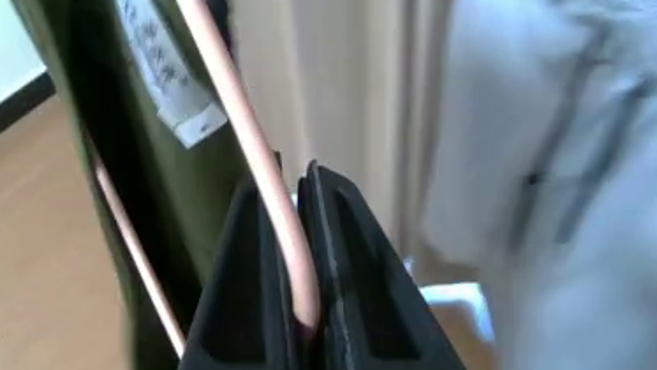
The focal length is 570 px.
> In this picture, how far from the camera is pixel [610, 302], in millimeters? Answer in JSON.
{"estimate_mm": 366}
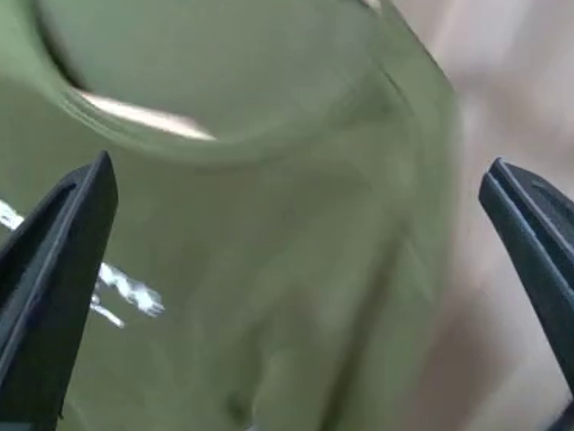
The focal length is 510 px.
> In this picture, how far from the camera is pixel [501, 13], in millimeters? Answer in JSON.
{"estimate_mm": 555}
